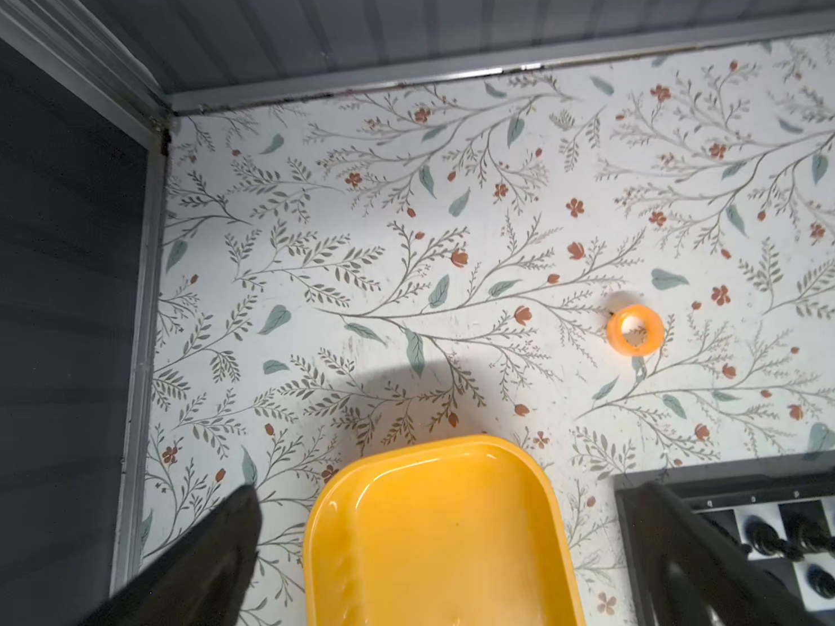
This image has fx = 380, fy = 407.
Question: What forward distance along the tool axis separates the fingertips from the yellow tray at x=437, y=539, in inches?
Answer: about 4.6 inches

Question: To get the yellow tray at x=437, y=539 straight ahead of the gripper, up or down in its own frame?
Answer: down

